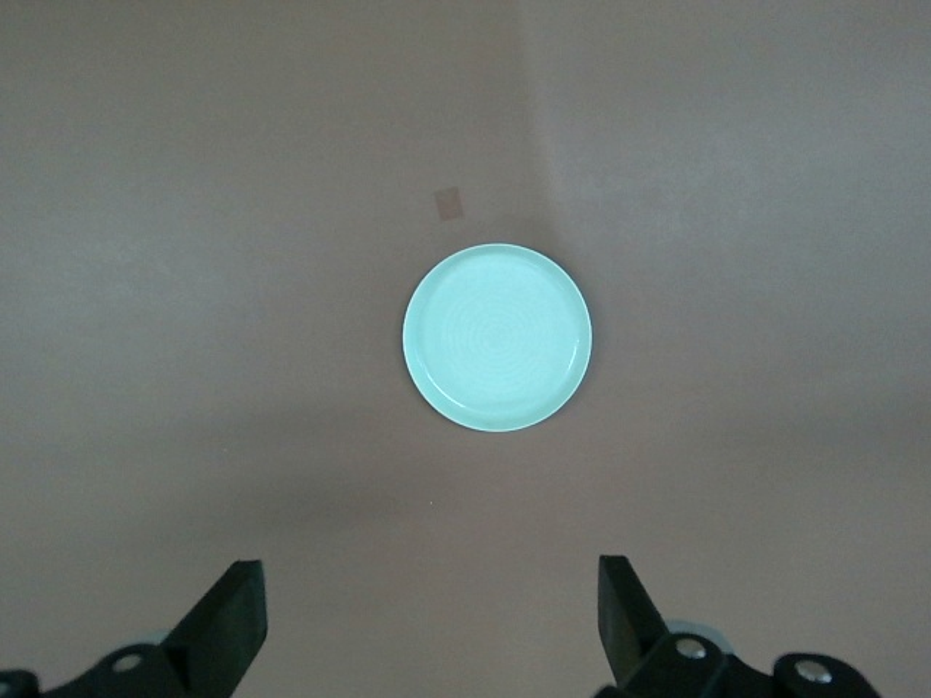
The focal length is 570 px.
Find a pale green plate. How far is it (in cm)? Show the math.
Location: (496, 320)
Endpoints: (403, 338), (591, 338)
Apparent size = 591 - 403 = 188 px
Physical size ~ 18.6 cm
Distance from the camera = focal length * physical size / apparent size = 570 * 18.6 / 188 = 56.4 cm
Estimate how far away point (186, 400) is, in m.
0.584
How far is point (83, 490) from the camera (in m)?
0.598
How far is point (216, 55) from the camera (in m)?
0.542
